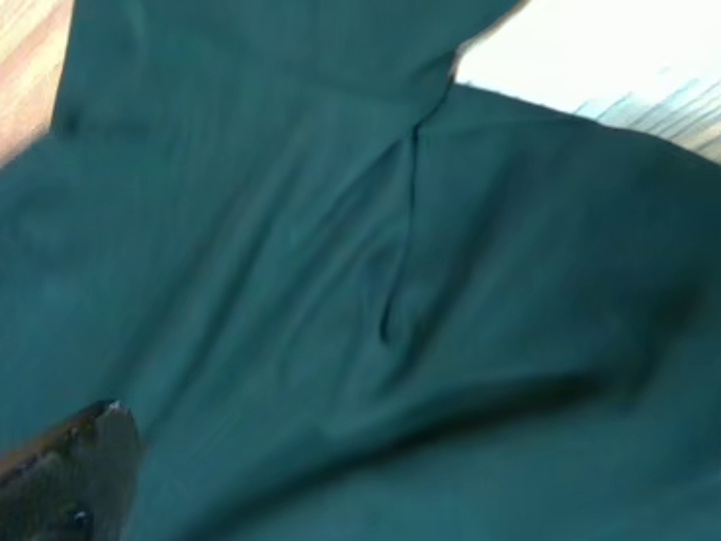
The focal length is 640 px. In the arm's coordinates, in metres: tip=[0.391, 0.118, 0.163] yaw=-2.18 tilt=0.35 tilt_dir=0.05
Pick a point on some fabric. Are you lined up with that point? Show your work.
Fabric: pixel (434, 307)
Going straight down, the gripper lands at: (525, 231)
Gap right in the picture ≈ -0.036 m
Gap up in the picture ≈ -0.032 m
Picture right, in the arm's axes = (cos(yaw), sin(yaw)) = (cos(-2.18), sin(-2.18)) = (-0.572, -0.820)
Picture up, in the arm's axes = (-sin(yaw), cos(yaw)) = (0.820, -0.572)
Move = gap right * picture right + gap up * picture up = -0.036 * (-0.572, -0.820) + (-0.032) * (0.820, -0.572) = (-0.006, 0.048) m
Goal = tip + move = (0.391, 0.118) + (-0.006, 0.048) = (0.385, 0.166) m
Distance to move = sqrt((-0.006)^2 + 0.048^2) = 0.048 m
Lined up (within 0.02 m)? 0.048 >= 0.02, so no
